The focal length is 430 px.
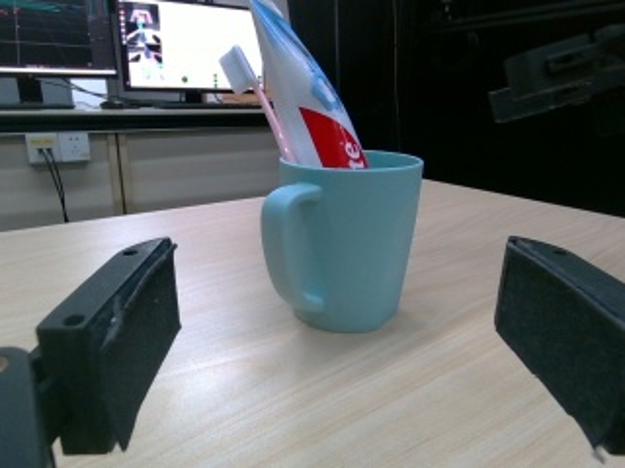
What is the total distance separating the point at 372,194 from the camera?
228mm

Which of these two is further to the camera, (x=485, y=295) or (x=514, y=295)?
(x=485, y=295)

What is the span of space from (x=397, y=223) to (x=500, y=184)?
1.28 m

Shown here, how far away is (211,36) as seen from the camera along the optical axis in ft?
5.55

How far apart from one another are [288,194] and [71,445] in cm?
15.9

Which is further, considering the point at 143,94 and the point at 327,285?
the point at 143,94

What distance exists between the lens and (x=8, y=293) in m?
0.29

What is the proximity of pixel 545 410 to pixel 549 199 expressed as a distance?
1232 millimetres

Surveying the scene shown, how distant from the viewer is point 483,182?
144.4 centimetres

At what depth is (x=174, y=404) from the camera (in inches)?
7.61

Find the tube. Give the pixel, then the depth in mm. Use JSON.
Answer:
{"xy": [301, 92], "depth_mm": 255}

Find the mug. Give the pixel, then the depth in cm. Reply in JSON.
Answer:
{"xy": [350, 242], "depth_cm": 23.7}

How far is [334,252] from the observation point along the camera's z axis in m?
0.24

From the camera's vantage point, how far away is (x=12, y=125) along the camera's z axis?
2.979ft

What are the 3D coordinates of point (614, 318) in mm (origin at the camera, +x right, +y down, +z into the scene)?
(46, 13, 66)

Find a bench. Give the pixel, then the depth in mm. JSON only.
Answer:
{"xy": [77, 117], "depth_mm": 979}

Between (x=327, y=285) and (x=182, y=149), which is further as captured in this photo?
(x=182, y=149)

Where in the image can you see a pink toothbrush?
(247, 86)

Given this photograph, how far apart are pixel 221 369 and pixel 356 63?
4.749 ft

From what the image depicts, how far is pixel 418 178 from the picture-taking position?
253mm

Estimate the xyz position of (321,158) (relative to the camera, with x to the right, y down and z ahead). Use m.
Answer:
(0.005, -0.046, 0.258)
